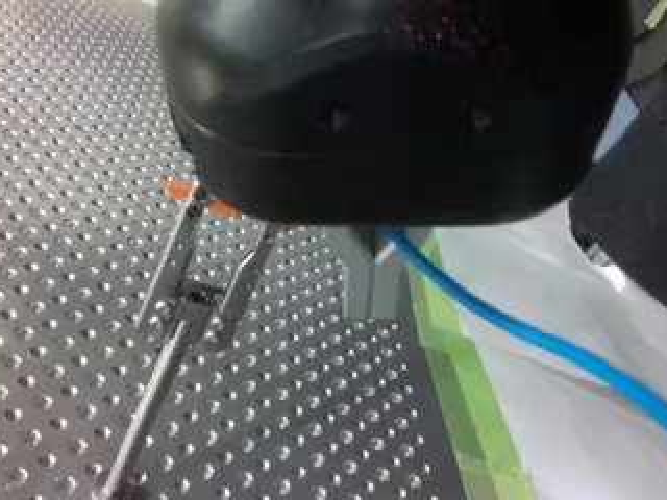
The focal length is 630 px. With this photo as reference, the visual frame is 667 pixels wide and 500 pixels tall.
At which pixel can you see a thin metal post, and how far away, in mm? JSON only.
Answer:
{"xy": [151, 401], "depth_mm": 235}

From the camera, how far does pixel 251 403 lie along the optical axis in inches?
13.67

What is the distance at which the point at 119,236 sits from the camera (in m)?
0.41

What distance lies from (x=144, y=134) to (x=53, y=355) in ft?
0.84

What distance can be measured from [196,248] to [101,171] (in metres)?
0.10

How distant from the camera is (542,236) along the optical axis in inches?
30.78

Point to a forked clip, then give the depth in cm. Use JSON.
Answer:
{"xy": [201, 296], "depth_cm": 21.3}

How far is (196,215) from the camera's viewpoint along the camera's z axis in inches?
7.50

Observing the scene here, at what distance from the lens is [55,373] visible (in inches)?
12.31

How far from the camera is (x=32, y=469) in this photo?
10.49 inches

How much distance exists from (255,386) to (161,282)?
16.9 cm

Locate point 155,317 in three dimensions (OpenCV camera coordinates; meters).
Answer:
(-0.063, 0.024, 0.223)

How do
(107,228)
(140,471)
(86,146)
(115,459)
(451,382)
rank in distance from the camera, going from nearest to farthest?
(115,459), (140,471), (107,228), (451,382), (86,146)

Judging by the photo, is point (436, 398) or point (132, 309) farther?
point (436, 398)

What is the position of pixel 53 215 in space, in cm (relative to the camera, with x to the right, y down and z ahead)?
(-17.6, -2.2, 39.8)

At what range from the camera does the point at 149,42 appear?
0.68 m

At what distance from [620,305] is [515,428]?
14.75 inches

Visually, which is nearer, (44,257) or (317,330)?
(44,257)

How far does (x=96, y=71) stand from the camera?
575 mm
